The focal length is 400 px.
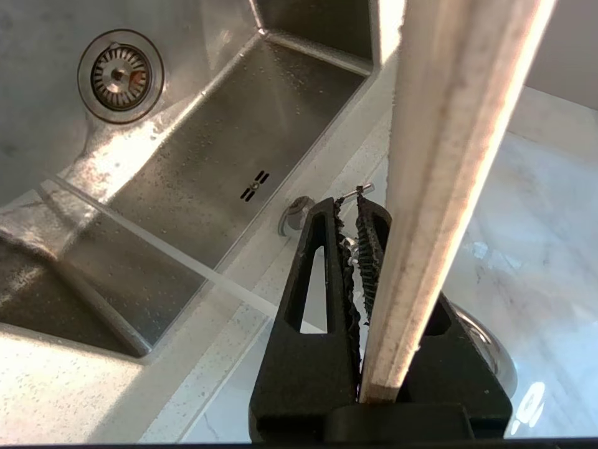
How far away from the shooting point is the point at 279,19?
0.61 meters

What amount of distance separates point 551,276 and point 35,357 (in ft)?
1.94

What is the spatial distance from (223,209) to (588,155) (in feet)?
1.83

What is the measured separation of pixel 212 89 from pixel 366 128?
9.77 inches

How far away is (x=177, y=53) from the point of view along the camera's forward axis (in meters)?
0.56

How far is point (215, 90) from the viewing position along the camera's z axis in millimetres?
623

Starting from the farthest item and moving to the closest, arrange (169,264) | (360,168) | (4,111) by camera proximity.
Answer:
(360,168)
(169,264)
(4,111)

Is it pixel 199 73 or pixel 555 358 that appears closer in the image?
pixel 555 358

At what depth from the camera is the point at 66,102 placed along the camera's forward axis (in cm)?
47.0

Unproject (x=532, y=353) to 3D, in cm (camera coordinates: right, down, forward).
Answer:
(29.6, 16.4, 49.3)

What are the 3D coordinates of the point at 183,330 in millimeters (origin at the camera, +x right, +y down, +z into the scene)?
(-142, 130, 495)

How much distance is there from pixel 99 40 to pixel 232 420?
0.50 m

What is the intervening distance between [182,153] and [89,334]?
0.28 m

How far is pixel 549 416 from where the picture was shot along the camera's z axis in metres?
0.46

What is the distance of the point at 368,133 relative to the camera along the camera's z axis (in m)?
0.66

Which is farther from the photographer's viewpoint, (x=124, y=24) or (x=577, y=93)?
(x=577, y=93)

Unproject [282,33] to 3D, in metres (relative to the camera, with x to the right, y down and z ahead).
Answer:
(-0.026, -0.302, 0.635)

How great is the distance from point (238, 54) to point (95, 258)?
0.37 metres

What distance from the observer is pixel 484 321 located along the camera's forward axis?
521 millimetres

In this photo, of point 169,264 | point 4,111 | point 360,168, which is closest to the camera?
point 4,111

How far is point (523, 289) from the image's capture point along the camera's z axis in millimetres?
529

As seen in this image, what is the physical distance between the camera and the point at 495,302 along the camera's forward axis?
1.734ft
